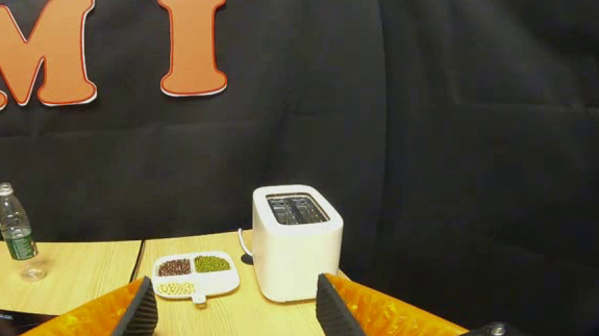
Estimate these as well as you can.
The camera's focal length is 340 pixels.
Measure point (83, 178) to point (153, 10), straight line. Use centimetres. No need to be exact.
54 cm
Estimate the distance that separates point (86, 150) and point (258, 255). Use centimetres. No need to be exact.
54 cm
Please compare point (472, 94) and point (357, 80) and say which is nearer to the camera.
point (472, 94)
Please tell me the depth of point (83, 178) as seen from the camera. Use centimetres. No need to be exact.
74 cm
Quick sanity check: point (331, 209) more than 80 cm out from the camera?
nope
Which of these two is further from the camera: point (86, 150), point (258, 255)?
point (86, 150)
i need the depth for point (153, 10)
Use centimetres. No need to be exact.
71 cm
